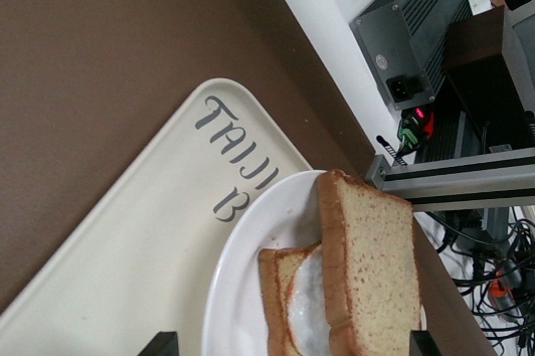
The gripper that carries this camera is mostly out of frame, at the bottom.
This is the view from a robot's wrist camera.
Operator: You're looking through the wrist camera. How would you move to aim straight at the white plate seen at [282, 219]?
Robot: The move is 0.7 inches to the left and 1.2 inches up.
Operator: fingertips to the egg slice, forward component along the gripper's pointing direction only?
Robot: 4.4 inches along the approach axis.
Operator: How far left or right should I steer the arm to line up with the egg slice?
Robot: Best guess: 0.1 inches to the right.
